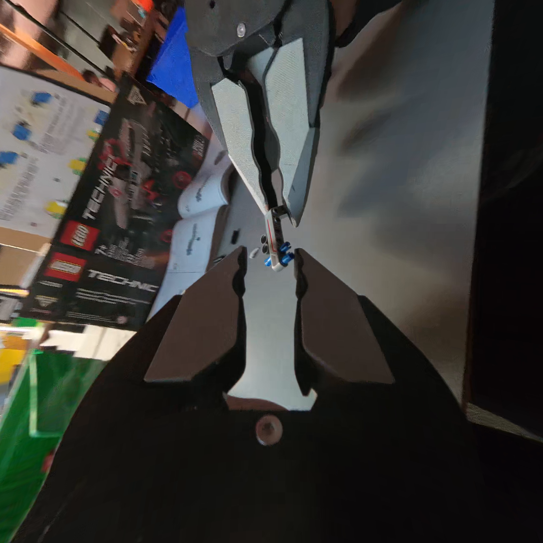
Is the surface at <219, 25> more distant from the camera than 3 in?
yes

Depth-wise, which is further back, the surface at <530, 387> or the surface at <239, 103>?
surface at <239, 103>

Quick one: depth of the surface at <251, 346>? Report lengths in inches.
7.7

